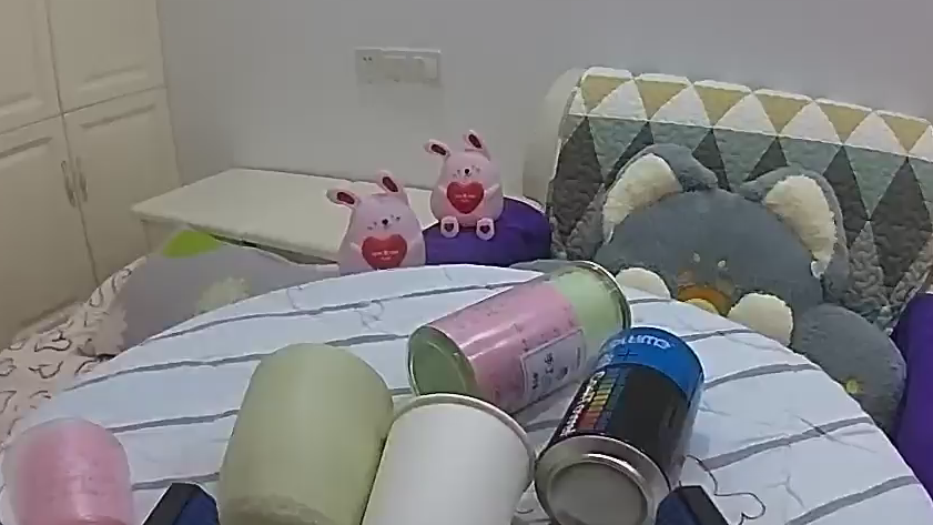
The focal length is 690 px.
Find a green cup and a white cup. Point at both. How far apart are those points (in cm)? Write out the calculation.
Green cup: pixel (314, 421), depth ≈ 29.9 cm
White cup: pixel (456, 466), depth ≈ 27.5 cm
Difference across the image ≈ 6.4 cm
Depth difference = 29.9 - 27.5 = 2.4 cm
Total distance = √(difference across the image² + depth difference²) = √(6.4² + 2.4²) = 6.8 cm
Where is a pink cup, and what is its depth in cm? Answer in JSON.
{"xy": [68, 476], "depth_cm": 27.3}
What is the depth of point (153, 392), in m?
0.431
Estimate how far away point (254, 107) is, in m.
1.812
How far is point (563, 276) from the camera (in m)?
0.421
